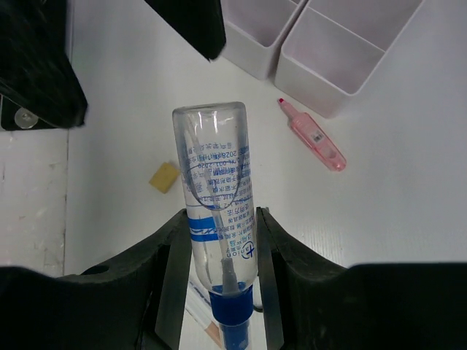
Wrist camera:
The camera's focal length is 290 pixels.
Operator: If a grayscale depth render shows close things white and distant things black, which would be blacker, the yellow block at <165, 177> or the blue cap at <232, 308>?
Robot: the yellow block
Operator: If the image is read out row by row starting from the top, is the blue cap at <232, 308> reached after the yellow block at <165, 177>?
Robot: yes
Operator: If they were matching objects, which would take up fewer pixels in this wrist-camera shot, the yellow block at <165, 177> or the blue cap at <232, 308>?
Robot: the yellow block
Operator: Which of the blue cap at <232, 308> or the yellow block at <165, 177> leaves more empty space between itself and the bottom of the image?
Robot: the yellow block
